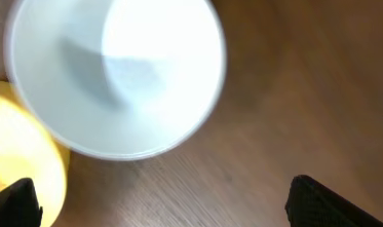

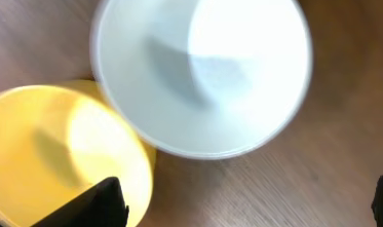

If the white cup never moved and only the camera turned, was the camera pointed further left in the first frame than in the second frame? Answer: No.
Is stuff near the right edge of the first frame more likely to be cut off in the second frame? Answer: Yes.
